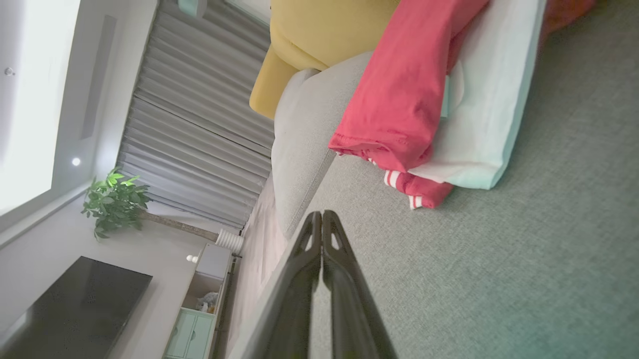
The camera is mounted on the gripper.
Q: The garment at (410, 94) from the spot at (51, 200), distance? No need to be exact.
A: 4.2 m
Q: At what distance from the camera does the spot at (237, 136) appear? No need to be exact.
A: 3.6 m
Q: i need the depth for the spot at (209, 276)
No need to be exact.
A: 2.7 m
